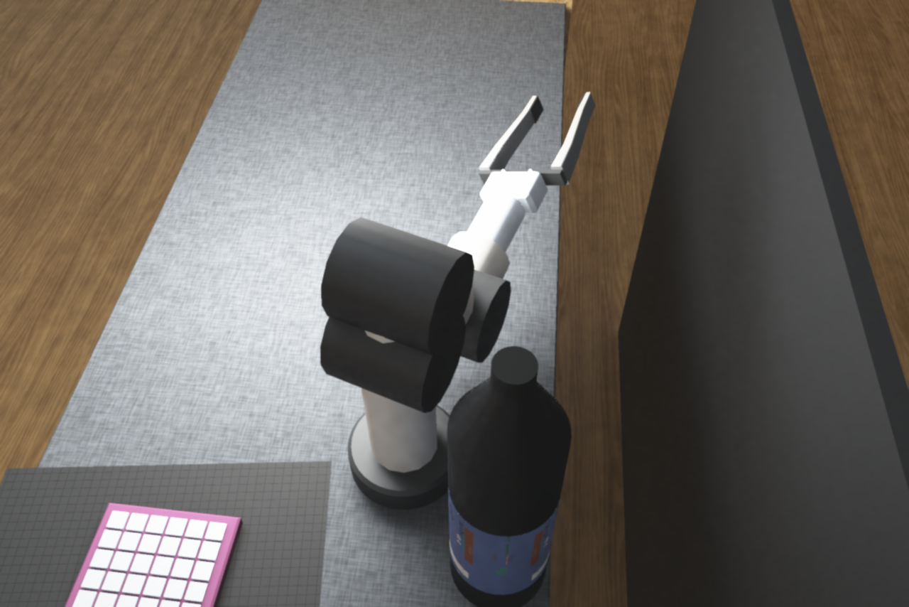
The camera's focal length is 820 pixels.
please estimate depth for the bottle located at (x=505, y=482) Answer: 55.2 cm
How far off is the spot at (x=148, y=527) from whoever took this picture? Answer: 76.6 cm
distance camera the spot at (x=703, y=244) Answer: 119.6 cm
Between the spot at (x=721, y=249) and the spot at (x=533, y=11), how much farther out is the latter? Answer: 28.7 cm
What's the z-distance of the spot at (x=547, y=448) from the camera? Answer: 55.1 cm
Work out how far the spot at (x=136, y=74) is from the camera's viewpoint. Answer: 279.9 cm
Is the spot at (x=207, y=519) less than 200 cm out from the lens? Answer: Yes
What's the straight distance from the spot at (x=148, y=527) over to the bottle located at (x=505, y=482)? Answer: 39.4 cm
